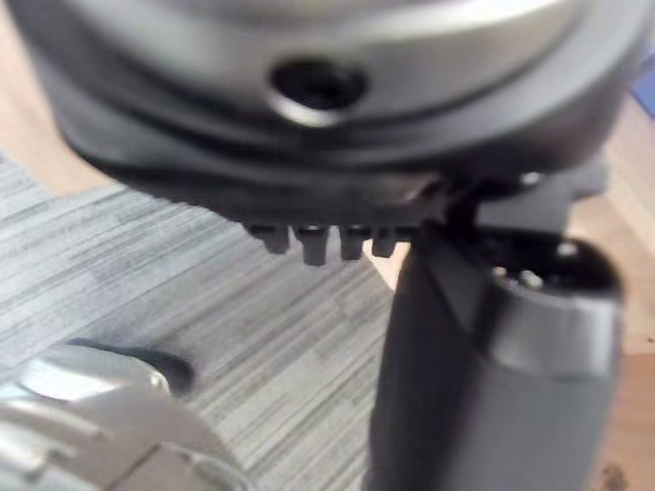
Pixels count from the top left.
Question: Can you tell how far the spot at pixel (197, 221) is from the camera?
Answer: 22.0 inches

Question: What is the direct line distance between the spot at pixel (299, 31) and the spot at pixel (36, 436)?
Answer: 8.9 inches

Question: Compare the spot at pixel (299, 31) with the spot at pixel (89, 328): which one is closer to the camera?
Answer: the spot at pixel (299, 31)

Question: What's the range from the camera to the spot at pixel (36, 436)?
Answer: 6.1 inches

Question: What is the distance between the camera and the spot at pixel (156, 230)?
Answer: 21.1 inches

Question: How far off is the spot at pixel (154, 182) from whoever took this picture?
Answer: 2.2 inches

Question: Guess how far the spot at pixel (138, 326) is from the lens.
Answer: 19.3 inches

